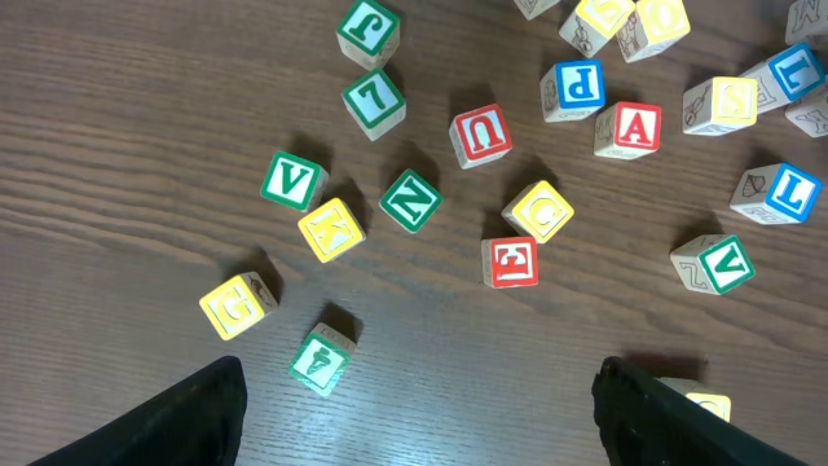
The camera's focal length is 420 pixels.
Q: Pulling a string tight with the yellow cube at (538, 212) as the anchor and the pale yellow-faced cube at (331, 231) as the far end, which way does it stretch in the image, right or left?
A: left
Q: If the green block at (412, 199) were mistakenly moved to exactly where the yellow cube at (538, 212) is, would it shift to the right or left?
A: right
